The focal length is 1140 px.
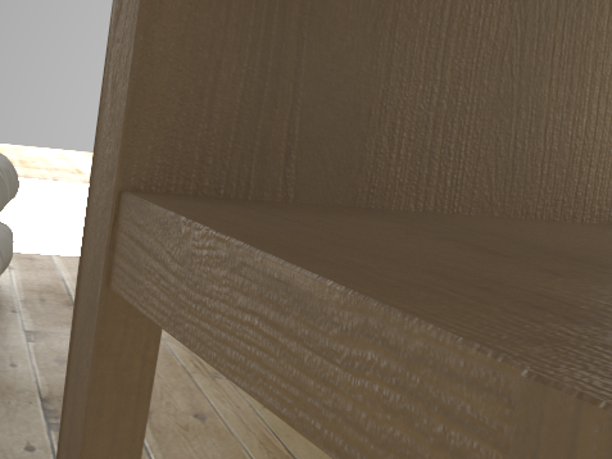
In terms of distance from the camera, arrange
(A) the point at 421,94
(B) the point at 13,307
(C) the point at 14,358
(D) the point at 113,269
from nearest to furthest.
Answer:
(D) the point at 113,269 → (A) the point at 421,94 → (C) the point at 14,358 → (B) the point at 13,307

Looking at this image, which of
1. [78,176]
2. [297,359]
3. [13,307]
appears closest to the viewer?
[297,359]

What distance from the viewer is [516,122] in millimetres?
663

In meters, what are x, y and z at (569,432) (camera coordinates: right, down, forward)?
(0.05, 0.04, 0.23)

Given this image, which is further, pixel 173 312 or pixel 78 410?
pixel 78 410

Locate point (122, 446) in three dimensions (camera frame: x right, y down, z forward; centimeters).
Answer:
(-9, 11, 60)

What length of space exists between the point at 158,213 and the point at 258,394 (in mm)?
144

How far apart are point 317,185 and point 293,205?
0.03m

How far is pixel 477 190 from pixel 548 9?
11cm

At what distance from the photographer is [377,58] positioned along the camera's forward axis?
61cm

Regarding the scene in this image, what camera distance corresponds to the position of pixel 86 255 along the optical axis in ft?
1.98

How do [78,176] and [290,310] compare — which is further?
[78,176]

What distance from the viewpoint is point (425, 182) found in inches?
25.4

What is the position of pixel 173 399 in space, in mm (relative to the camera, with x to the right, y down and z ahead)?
(-210, 272, 1866)

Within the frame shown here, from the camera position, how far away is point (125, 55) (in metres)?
0.56

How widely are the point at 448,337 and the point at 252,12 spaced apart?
0.33m

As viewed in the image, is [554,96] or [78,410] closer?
[78,410]

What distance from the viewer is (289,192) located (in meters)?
0.61

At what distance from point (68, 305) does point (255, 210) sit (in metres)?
2.08

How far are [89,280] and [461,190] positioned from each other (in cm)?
21

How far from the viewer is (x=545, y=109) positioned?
67cm

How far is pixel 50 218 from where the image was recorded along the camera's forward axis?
4093 mm

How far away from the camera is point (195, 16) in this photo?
56 centimetres
